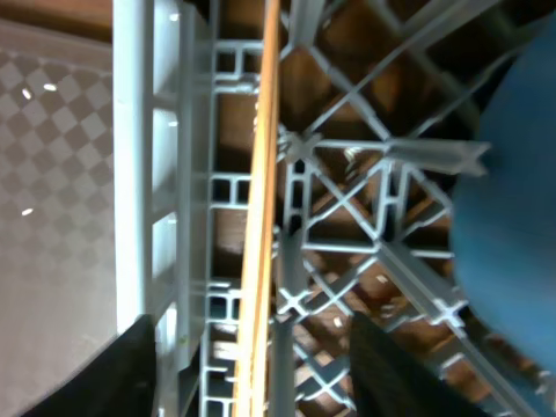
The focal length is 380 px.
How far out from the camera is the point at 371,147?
0.195m

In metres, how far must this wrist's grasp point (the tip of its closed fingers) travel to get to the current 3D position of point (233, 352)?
0.142

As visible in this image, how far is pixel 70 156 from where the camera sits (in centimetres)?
21.0

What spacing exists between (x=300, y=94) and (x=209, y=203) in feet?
0.249

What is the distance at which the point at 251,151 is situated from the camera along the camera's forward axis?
0.206 metres

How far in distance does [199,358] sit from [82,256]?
0.306 ft

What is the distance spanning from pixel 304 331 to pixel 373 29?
17.2cm

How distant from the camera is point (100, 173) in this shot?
0.693 ft

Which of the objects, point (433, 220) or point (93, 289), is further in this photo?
point (93, 289)

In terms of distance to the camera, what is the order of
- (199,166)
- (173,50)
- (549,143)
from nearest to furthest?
(549,143) → (173,50) → (199,166)

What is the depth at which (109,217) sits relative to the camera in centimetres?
21.5

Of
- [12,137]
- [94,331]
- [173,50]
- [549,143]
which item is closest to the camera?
[549,143]

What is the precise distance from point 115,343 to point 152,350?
0.016 m

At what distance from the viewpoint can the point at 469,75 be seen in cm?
19.6

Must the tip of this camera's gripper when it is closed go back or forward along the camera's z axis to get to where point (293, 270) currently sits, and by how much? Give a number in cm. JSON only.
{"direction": "forward", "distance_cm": 5.5}

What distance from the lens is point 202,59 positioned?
0.562 feet

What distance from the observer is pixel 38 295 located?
0.225 metres

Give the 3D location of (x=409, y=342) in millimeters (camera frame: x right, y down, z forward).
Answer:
(78, 79, 228)

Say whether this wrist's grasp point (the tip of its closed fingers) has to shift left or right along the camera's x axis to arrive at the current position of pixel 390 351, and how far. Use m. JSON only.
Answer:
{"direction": "right", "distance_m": 0.029}

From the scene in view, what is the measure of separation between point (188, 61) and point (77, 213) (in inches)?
4.82

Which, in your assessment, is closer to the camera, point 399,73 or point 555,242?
point 555,242

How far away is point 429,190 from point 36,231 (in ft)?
0.742

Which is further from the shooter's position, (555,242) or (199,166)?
(199,166)

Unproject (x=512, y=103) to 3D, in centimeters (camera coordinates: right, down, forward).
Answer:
(7.2, -3.2, 12.0)

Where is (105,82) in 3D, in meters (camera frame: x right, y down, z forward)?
(-0.095, -0.070, 0.202)

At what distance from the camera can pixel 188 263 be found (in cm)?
16.9

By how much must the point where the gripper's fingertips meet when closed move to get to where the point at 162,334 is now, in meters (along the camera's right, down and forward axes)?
(-0.041, 0.018, 0.058)
